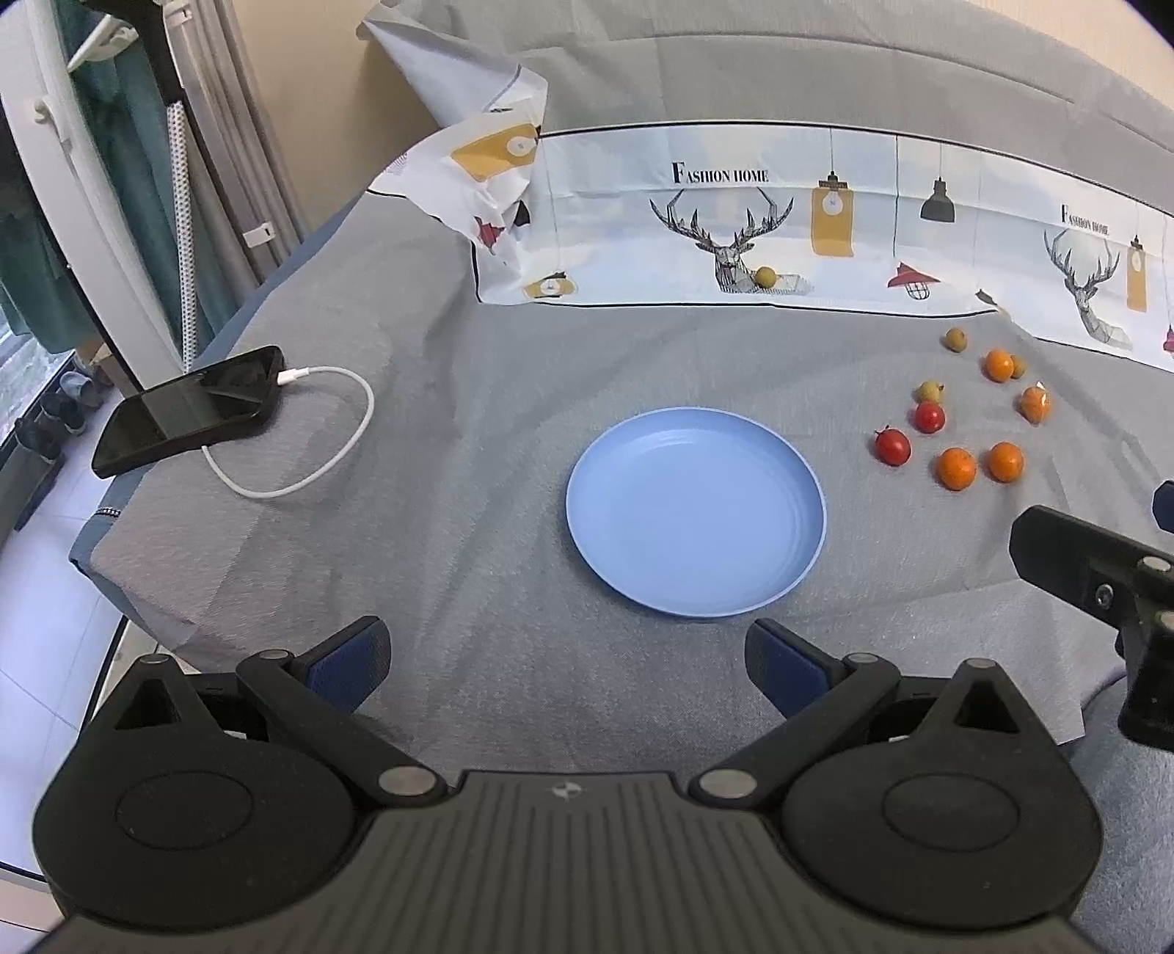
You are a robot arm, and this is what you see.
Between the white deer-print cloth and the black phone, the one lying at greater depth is the white deer-print cloth.
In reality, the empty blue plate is 19.7 cm wide.
